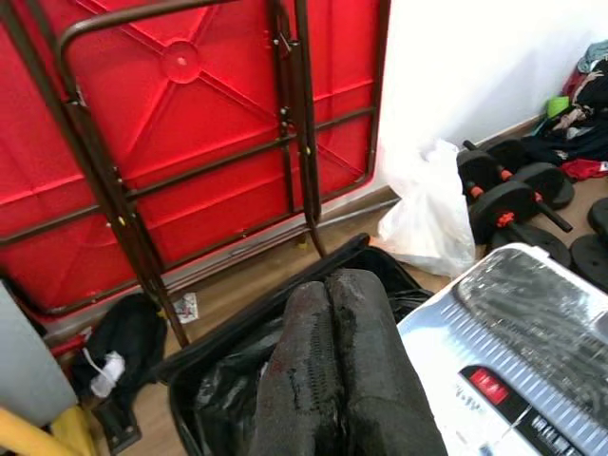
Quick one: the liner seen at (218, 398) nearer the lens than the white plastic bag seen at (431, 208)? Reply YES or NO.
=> YES
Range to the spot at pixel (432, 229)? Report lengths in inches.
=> 40.5in
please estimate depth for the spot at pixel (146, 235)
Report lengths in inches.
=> 30.3in
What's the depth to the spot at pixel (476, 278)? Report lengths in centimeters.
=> 41.8cm
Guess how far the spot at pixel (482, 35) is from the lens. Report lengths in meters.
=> 1.082m
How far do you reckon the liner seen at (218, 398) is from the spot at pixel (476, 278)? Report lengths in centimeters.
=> 43.5cm
